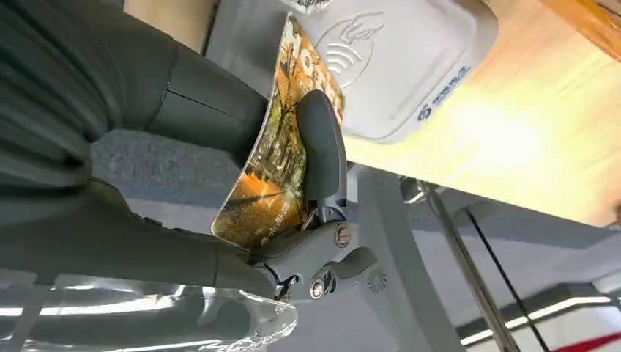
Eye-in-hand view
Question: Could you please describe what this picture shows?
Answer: A dark robotic gripper holds a colourful printed card next to a pale grey device with a contactless symbol, beside a light wooden surface.

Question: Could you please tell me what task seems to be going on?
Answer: Holding a card near a reader

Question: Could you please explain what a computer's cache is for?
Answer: A cache keeps frequently used data close at hand so that the computer can get to it more quickly.

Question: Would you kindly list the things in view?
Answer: In view are a dark robotic gripper, a colourful printed card, a pale grey device, a light wooden surface, a metal pole and some clear plastic.

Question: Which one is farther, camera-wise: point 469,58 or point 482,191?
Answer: point 482,191

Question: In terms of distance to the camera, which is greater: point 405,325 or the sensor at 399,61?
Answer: point 405,325

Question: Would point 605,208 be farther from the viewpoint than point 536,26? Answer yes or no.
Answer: yes

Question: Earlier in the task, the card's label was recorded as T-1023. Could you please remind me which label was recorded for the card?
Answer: T-1023

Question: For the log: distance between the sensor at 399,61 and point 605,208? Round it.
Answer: about 18 in

